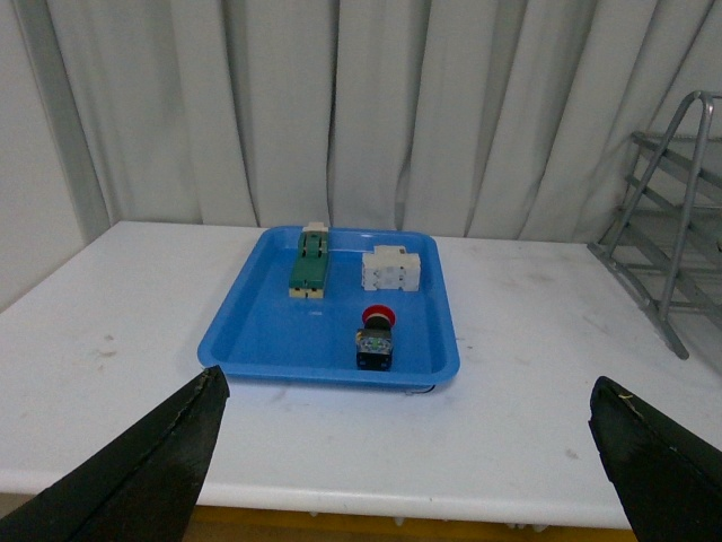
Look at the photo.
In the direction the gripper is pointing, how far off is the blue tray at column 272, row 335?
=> Approximately 341 mm.
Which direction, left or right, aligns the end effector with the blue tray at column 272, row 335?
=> Should be left.
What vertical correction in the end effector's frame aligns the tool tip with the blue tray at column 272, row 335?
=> Go 250 mm down.
